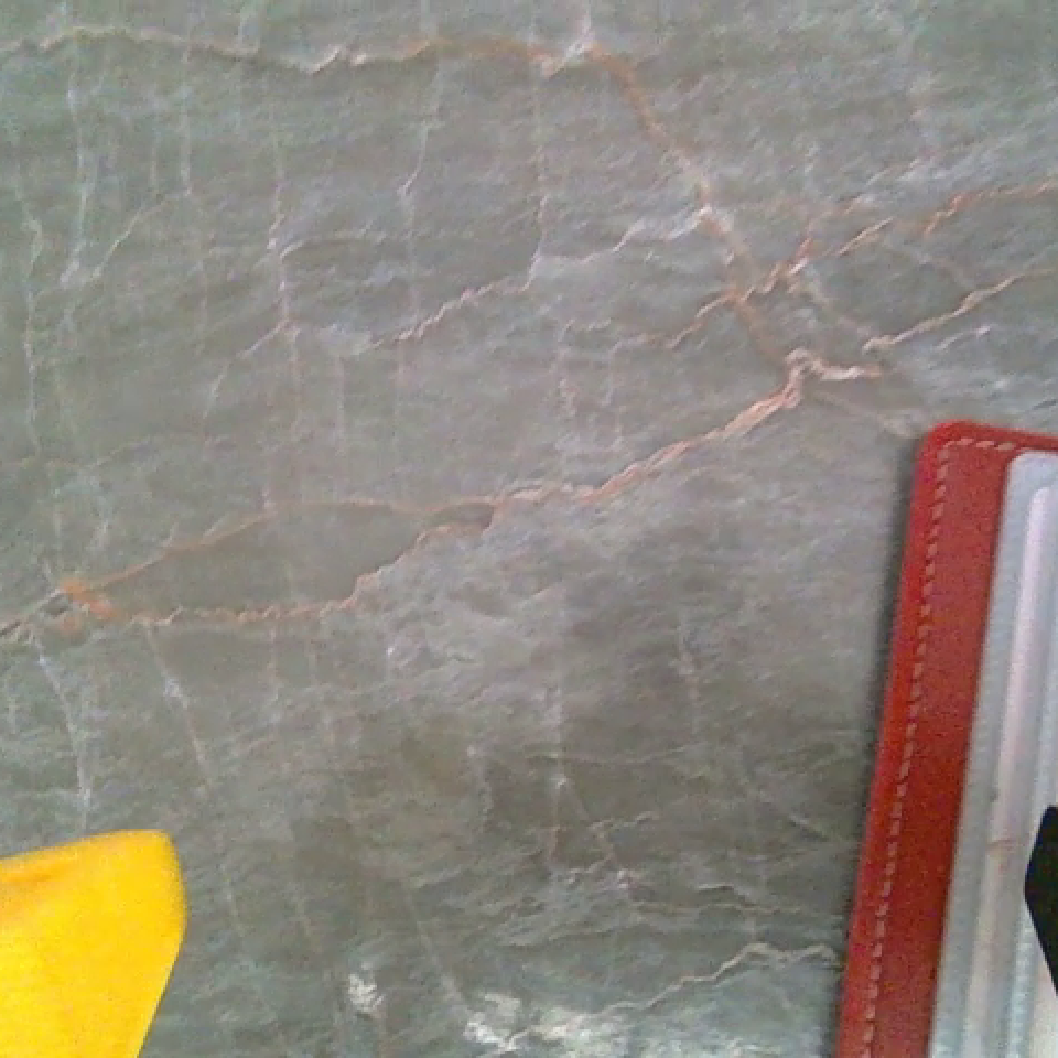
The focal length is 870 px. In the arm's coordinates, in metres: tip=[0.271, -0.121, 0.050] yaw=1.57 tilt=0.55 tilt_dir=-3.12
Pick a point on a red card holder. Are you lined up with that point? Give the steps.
Red card holder: pixel (962, 463)
Going straight down, the gripper lands at: (609, 781)
Gap right in the picture: about 0.056 m
Gap up in the picture: about 0.049 m
Picture right, in the arm's axes = (cos(yaw), sin(yaw)) = (cos(1.57), sin(1.57)) = (0.001, 1.000)
Picture up, in the arm's axes = (-sin(yaw), cos(yaw)) = (-1.000, 0.001)
Move = gap right * picture right + gap up * picture up = 0.056 * (0.001, 1.000) + 0.049 * (-1.000, 0.001) = (-0.049, 0.056) m
New position = tip + move = (0.271, -0.121) + (-0.049, 0.056) = (0.222, -0.065) m
Distance to move = sqrt((-0.049)^2 + 0.056^2) = 0.074 m
Lined up (within 0.02 m)? 0.074 >= 0.02, so no
